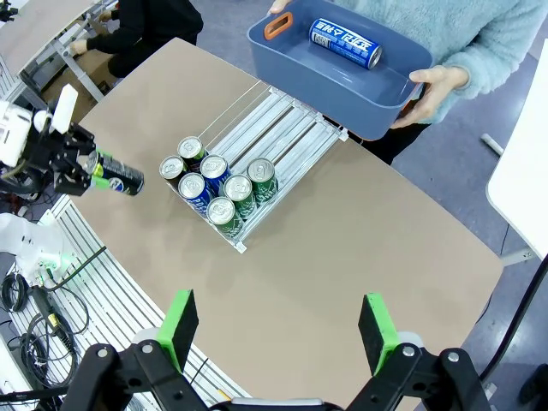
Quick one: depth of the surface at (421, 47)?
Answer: The camera is 0.45 m from the surface at (421, 47).
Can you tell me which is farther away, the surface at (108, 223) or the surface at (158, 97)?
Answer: The more distant is the surface at (158, 97).
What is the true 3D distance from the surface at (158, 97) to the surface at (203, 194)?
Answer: Somewhere around 0.44 m.
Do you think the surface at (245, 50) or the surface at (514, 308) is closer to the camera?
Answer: The surface at (514, 308) is the nearer one.
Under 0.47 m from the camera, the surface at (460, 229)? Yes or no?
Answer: No
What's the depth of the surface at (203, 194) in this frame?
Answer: The surface at (203, 194) sits about 0.57 m away.
